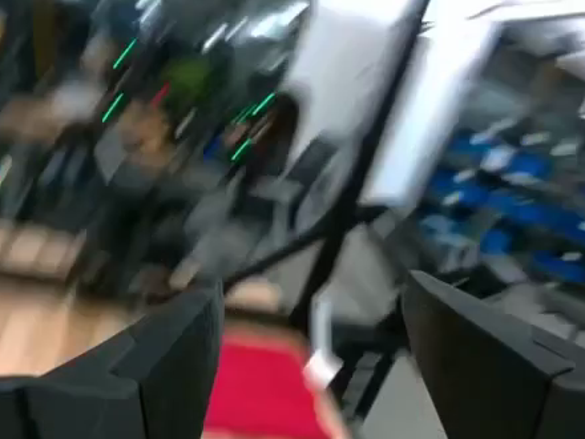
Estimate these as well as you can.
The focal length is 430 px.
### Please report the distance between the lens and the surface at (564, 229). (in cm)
About 414 centimetres.

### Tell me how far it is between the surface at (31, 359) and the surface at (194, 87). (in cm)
About 283 centimetres.

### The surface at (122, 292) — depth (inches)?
About 28 inches.

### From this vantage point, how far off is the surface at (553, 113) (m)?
About 4.09 metres.

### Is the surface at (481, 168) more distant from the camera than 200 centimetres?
Yes.

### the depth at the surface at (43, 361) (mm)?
About 540 millimetres.

